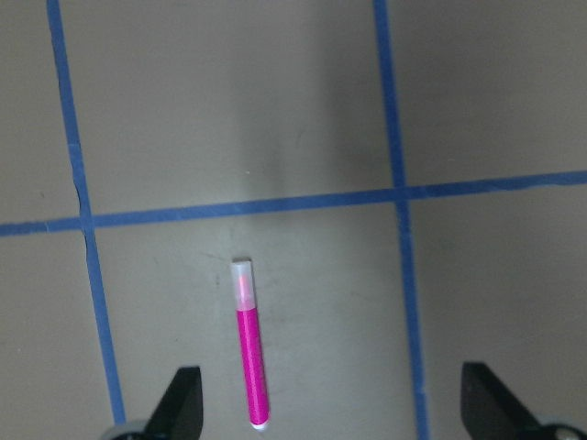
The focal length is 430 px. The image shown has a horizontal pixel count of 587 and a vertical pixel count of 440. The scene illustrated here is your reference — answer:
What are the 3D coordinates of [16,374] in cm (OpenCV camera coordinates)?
(-22.6, 12.4, 34.3)

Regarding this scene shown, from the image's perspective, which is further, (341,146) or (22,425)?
(22,425)

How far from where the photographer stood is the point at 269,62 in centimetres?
30.9

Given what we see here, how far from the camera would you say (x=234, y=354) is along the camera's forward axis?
338mm

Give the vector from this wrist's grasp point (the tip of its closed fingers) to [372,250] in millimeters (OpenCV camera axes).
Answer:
(46, -35, 165)

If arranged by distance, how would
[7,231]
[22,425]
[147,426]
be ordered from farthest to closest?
[22,425] > [7,231] > [147,426]

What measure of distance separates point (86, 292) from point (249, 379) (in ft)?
0.474

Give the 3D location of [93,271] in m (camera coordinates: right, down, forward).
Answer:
(-0.158, 0.039, 0.331)

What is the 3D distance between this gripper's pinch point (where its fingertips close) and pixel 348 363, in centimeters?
18.7

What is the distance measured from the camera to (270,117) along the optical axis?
314 millimetres

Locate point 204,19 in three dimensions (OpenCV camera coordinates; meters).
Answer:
(-0.066, -0.145, 0.305)

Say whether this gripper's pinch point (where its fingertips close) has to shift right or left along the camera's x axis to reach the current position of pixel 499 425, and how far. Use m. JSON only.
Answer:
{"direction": "right", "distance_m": 0.044}

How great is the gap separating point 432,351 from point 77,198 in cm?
29.8

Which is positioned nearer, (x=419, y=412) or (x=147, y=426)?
(x=147, y=426)

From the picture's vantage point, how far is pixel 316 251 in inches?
12.82

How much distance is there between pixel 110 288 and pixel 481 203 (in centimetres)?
29.2

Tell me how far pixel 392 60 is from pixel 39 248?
0.302 metres

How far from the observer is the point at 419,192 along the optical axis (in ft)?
1.045

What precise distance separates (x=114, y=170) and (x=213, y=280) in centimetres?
11.2

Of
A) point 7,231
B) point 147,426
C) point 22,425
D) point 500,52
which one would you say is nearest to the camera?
point 147,426

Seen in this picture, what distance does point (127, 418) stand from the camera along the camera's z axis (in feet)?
1.140

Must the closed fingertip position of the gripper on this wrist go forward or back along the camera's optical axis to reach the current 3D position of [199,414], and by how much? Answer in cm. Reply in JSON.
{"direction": "back", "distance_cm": 1.9}

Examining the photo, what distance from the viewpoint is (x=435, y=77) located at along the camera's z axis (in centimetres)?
30.8

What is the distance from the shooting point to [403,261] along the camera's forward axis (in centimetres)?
32.5

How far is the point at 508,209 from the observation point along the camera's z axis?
0.319 metres

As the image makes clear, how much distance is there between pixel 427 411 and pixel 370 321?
88 millimetres

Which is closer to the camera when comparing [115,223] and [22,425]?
[115,223]
